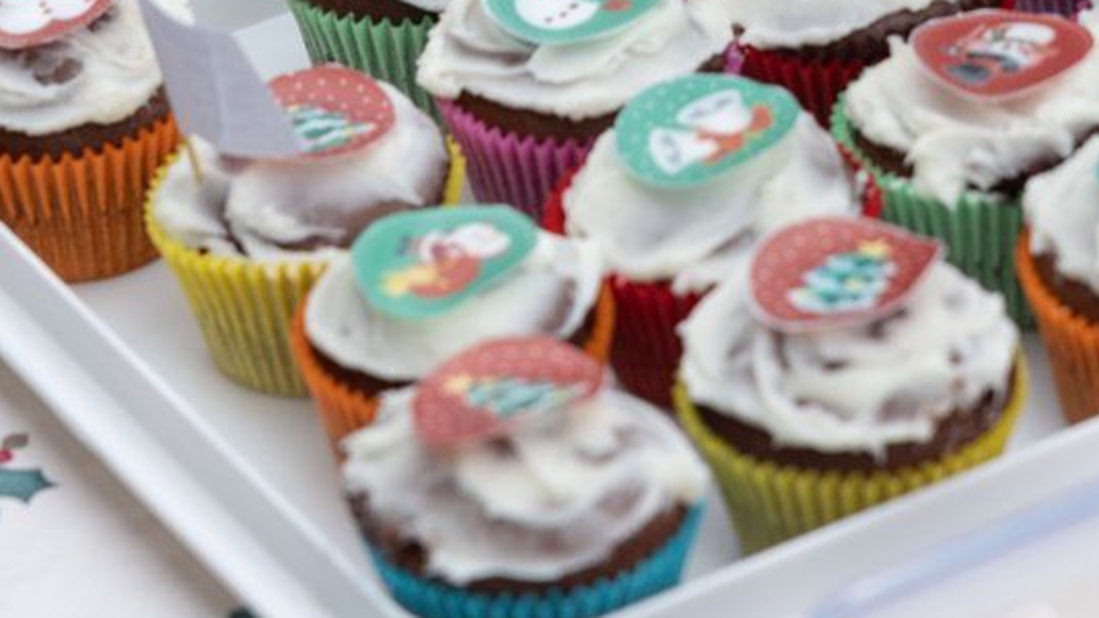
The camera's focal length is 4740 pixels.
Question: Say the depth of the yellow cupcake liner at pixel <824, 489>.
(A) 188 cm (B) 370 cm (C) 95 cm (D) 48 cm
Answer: C

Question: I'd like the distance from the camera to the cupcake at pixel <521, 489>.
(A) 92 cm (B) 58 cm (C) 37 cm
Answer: A

